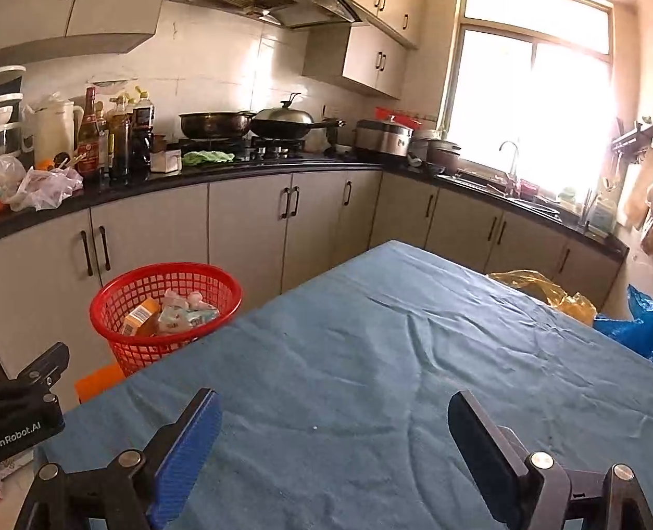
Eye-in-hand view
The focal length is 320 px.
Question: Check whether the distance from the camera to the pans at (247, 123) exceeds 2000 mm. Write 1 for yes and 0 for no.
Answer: 0

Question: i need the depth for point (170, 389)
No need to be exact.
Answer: 244 mm

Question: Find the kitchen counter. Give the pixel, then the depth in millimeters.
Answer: (247, 170), 1049 mm

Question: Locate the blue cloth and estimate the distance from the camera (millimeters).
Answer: (393, 387), 293 mm

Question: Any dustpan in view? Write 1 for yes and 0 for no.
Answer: 0

